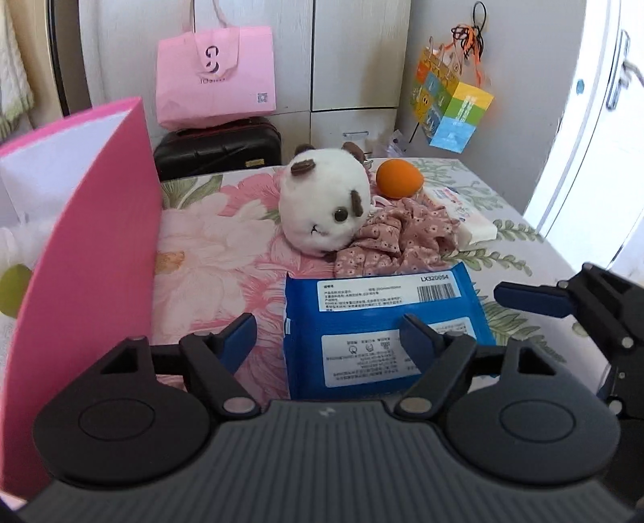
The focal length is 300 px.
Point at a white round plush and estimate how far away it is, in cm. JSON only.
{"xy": [312, 196], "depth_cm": 19.3}
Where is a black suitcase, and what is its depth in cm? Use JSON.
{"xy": [251, 142], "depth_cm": 71.1}
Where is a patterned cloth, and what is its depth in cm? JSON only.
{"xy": [405, 238], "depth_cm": 21.3}
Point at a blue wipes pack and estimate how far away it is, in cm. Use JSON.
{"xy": [343, 349], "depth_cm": 15.7}
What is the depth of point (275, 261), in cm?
22.5
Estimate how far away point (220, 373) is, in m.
0.073
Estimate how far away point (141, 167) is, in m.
0.202
